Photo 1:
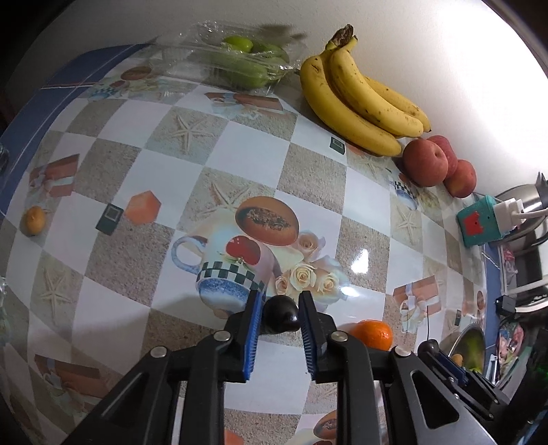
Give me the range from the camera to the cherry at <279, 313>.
The depth is 120 mm.
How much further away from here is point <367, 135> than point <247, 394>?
The gap is 89 mm.
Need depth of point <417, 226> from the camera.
Around 232 mm.
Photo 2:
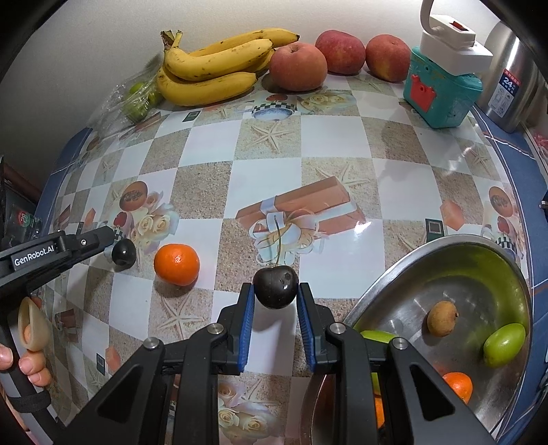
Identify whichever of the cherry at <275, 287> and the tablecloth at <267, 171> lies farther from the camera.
The farther one is the tablecloth.
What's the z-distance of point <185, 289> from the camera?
Approximately 165 mm.
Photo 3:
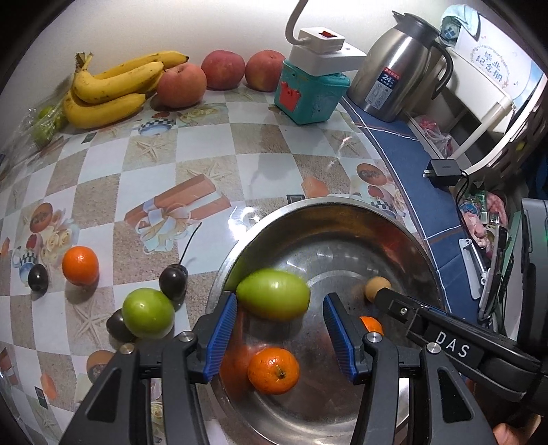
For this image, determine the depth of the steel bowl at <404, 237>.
Roughly 193 mm from the viewpoint.
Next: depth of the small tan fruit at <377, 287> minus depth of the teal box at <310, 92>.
Looks like -41 mm.
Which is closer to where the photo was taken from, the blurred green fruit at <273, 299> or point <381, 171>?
Looks like the blurred green fruit at <273, 299>.
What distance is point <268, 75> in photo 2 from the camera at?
250 mm.
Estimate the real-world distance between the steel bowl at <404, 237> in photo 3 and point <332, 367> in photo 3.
Close to 148 mm.
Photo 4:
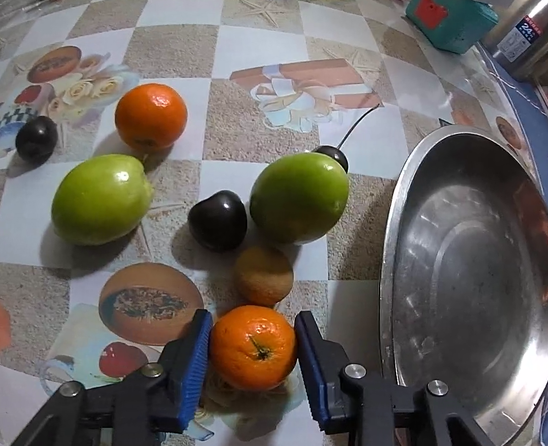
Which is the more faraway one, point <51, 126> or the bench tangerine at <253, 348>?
Looks like point <51, 126>.
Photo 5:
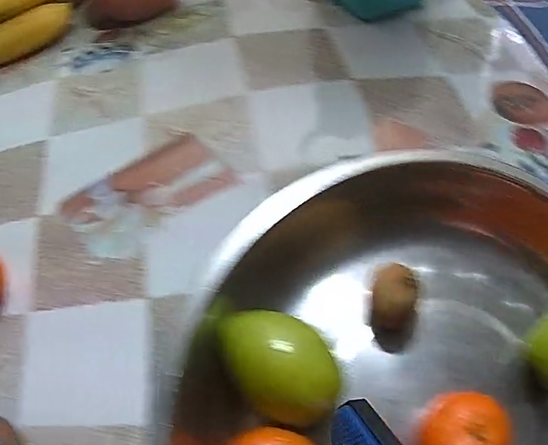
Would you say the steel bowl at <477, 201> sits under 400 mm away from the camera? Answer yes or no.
yes
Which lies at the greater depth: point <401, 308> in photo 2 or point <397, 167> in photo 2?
point <397, 167> in photo 2
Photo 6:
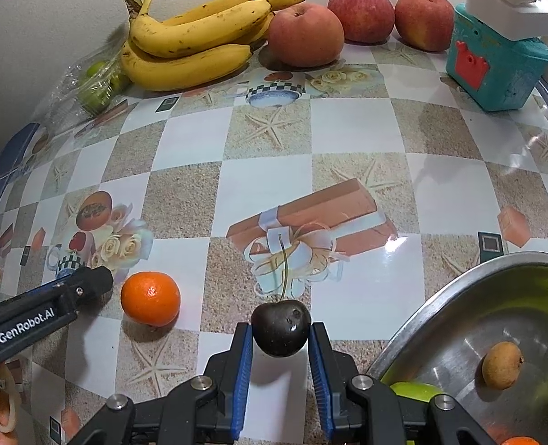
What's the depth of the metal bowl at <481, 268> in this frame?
About 106 mm from the camera.
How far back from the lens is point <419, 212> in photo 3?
Point <419, 212> in photo 3 sits about 265 mm away.
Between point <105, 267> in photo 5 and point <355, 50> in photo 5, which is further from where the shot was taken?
Point <355, 50> in photo 5 is deeper.
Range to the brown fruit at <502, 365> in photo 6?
91 mm or so.
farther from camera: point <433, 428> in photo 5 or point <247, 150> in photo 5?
My answer is point <247, 150> in photo 5.
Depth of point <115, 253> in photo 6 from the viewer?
Around 194 mm.
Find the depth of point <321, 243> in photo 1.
Point <321, 243> in photo 1 sits about 180 mm away.
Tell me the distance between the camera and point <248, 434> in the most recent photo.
Point <248, 434> in the most recent photo sits about 122 mm away.
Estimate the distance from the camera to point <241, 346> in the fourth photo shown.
Its depth is about 98 mm.
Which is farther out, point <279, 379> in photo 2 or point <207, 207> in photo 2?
Point <207, 207> in photo 2 sits farther back.
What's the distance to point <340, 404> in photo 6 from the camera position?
66 mm, roughly.
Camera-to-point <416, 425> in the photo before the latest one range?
180 mm, roughly.
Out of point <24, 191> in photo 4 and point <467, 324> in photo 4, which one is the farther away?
It would be point <467, 324> in photo 4.
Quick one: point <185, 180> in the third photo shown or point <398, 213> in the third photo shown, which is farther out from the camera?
The farther one is point <398, 213> in the third photo shown.
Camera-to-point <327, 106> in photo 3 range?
Roughly 250 mm from the viewpoint.
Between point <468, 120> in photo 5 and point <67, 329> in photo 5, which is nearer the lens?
Point <67, 329> in photo 5 is nearer.
